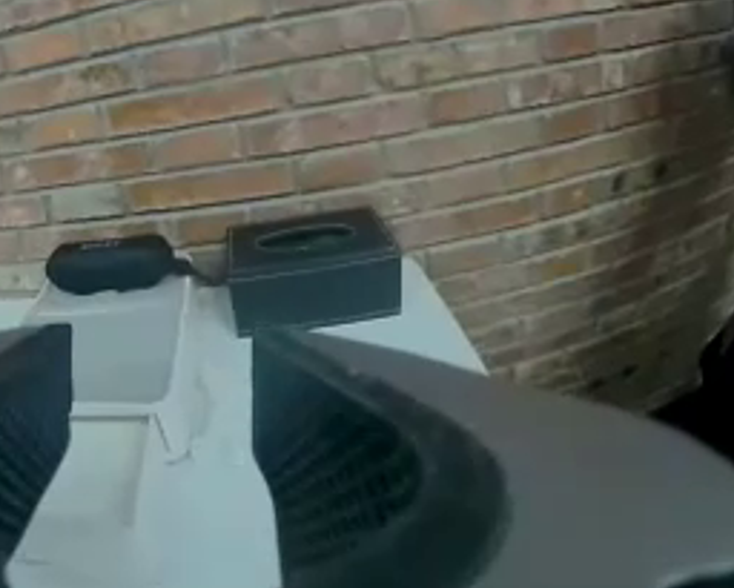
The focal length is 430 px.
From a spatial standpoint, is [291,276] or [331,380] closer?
[331,380]

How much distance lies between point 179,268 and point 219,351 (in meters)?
0.113

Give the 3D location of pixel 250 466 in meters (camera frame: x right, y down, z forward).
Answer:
(-0.095, 0.163, 0.416)

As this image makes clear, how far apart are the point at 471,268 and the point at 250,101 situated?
428 mm

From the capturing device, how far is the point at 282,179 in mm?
567

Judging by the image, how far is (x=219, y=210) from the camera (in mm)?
569

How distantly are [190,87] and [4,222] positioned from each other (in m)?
0.364

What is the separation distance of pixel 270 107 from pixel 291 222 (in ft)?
0.513

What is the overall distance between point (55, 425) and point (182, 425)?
0.333 meters

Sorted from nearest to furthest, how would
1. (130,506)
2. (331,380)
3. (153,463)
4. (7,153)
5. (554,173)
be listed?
(331,380) < (130,506) < (153,463) < (7,153) < (554,173)

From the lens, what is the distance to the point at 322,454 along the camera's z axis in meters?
0.094

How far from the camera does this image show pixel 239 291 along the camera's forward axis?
504mm

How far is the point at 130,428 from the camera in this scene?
386 millimetres

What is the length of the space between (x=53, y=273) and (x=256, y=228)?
0.272 meters

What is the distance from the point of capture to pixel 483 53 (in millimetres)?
550

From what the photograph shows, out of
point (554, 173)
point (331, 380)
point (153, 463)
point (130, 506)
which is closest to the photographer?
point (331, 380)

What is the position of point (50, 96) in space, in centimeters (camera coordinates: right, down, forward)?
(-39.1, -23.4, 40.9)

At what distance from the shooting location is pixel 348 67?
50.7 centimetres

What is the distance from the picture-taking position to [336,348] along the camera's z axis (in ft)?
0.331

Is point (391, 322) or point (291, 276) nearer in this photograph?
point (291, 276)

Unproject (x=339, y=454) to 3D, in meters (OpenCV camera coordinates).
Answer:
(-0.004, 0.030, 0.090)

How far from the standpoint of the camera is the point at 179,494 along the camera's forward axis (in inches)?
15.07
